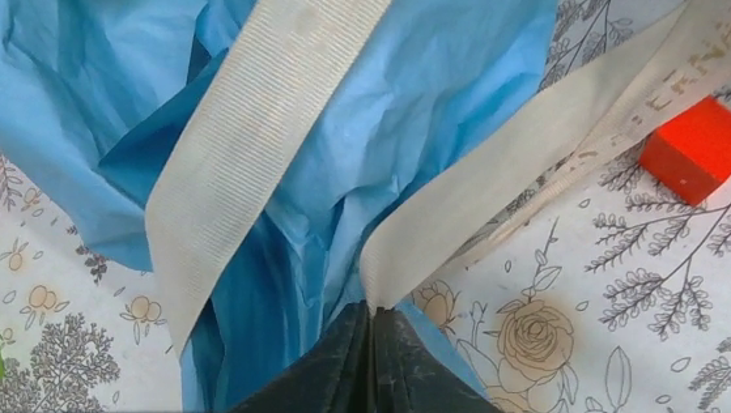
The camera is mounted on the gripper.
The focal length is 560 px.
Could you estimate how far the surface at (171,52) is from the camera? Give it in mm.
199 millimeters from the camera.

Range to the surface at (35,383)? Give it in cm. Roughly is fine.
About 26 centimeters from the camera.

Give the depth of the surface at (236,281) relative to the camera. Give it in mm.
That's 149 millimeters.

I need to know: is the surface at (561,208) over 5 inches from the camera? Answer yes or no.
Yes.

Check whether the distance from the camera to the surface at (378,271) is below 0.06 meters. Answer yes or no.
No.

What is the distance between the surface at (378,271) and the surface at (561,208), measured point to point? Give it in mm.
Around 92 millimeters, point to point.

